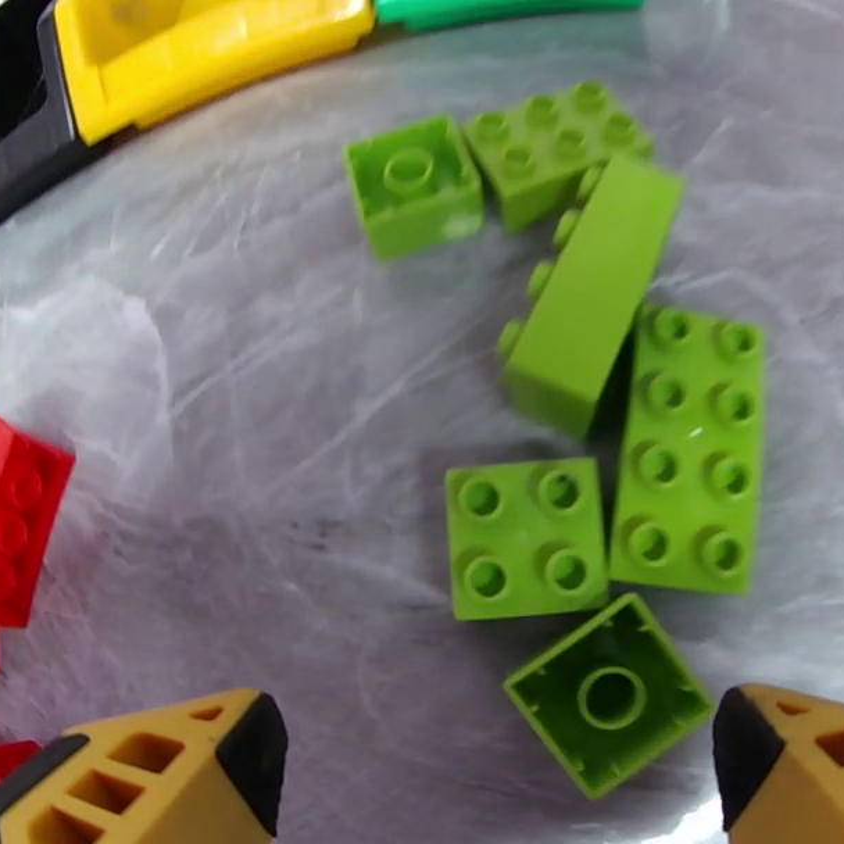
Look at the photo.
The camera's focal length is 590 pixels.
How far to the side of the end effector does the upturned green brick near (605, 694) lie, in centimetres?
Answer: 1.9cm right
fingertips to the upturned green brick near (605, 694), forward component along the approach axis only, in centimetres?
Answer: 1.6cm
